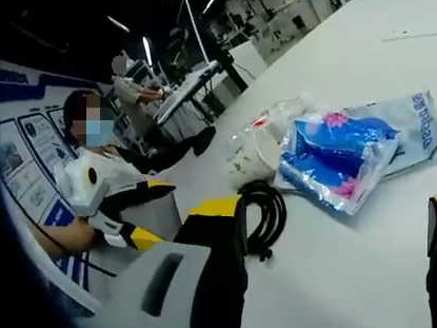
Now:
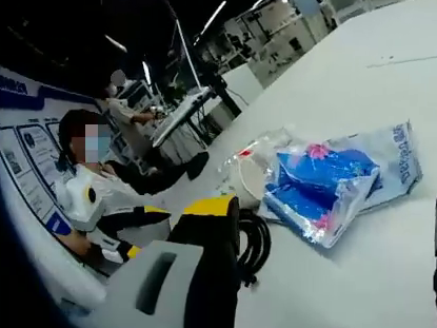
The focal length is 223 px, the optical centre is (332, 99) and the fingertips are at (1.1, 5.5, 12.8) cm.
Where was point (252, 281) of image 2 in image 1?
[267, 255]
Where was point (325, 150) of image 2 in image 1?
[344, 118]
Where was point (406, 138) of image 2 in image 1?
[427, 106]
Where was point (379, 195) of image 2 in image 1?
[402, 161]
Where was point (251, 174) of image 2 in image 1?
[266, 144]
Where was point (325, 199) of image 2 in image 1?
[348, 165]
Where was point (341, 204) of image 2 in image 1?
[367, 167]
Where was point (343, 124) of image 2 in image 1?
[358, 95]
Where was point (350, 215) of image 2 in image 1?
[374, 180]
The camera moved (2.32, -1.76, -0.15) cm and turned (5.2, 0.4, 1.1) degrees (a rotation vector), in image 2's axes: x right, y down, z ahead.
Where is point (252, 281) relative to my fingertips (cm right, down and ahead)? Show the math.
In image 1: (267, 255)
Lens distortion: too large to triangulate
Depth ≈ 17.6 cm
Right of the camera ≈ -9.1 cm
Down from the camera ≈ 20.5 cm
From the fingertips = (right, down, depth) - fingertips = (-9.1, 20.5, 17.6) - (1.1, 5.5, 12.8) = (-10.2, 15.0, 4.8) cm
Between the fingers? no
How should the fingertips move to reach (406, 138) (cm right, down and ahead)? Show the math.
In image 1: (427, 106)
Lens distortion: too large to triangulate
Depth ≈ 24.9 cm
Right of the camera ≈ 8.8 cm
Down from the camera ≈ 4.6 cm
From the fingertips = (right, down, depth) - fingertips = (8.8, 4.6, 24.9) - (1.1, 5.5, 12.8) = (7.7, -0.9, 12.1) cm
Between the fingers? no
